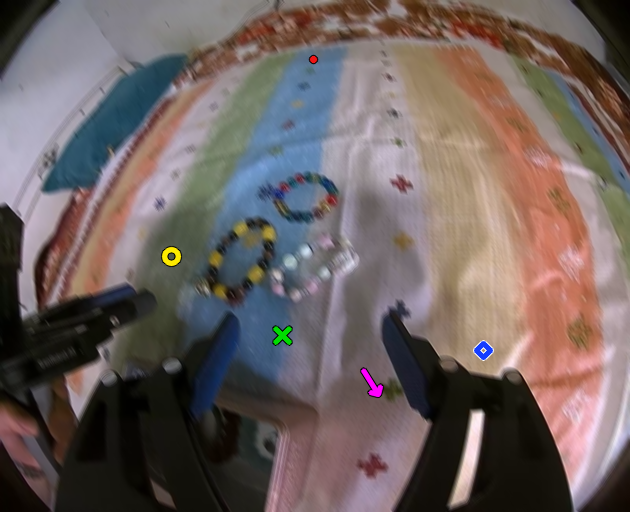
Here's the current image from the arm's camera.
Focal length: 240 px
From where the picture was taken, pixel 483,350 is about 0.13 m away.
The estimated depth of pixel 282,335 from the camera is 0.18 m.
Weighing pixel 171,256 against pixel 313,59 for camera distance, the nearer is pixel 171,256.
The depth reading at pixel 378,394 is 0.14 m.
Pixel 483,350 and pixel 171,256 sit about 0.32 m from each other.
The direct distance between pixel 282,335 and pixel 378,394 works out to 0.09 m.
